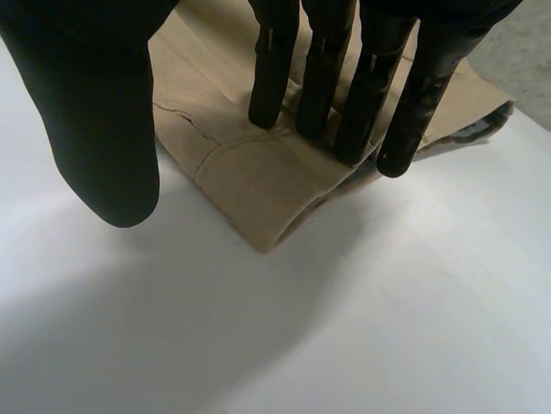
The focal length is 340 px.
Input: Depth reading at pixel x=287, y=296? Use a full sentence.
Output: The depth of pixel x=287, y=296 is 13.8 cm.
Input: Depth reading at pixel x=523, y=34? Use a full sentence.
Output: The depth of pixel x=523, y=34 is 55.1 cm.
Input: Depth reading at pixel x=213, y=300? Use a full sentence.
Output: The depth of pixel x=213, y=300 is 12.9 cm.
